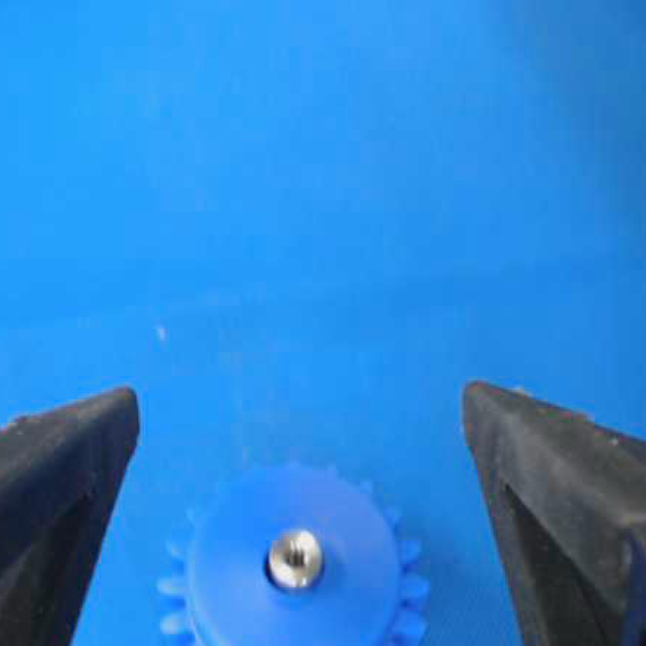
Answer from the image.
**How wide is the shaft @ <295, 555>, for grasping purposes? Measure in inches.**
about 0.5 inches

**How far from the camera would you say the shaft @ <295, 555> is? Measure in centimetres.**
about 20.4 centimetres

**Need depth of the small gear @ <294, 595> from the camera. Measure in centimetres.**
about 20.1 centimetres

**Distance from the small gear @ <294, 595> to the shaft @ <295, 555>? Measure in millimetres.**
about 8 millimetres

